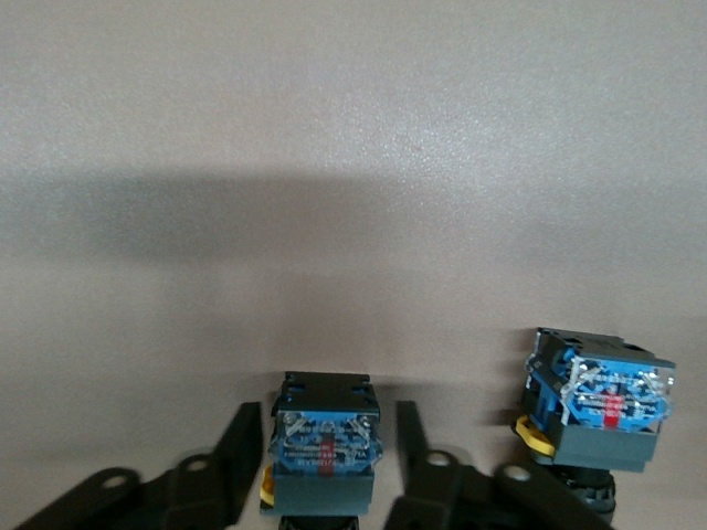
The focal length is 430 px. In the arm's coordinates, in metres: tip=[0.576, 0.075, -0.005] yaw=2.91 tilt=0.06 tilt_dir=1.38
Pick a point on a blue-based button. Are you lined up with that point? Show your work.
Blue-based button: at (327, 446)
Spot straight below the gripper: (327, 422)
Offset right in the picture: about 0.002 m
Offset up in the picture: about 0.007 m (measured parallel to the ground, though from here the point appears below the landing spot)
Picture right, in the arm's axes = (cos(yaw), sin(yaw)) = (cos(2.91), sin(2.91)) = (-0.973, 0.230)
Picture up, in the arm's axes = (-sin(yaw), cos(yaw)) = (-0.230, -0.973)
Move = offset right * picture right + offset up * picture up = 0.002 * (-0.973, 0.230) + 0.007 * (-0.230, -0.973) = (-0.004, -0.006) m
New position = tip + move = (0.576, 0.075) + (-0.004, -0.006) = (0.572, 0.069) m
Distance to move = sqrt((-0.004)^2 + (-0.006)^2) = 0.007 m
Lined up (within 0.02 m)? 0.007 < 0.02, so yes
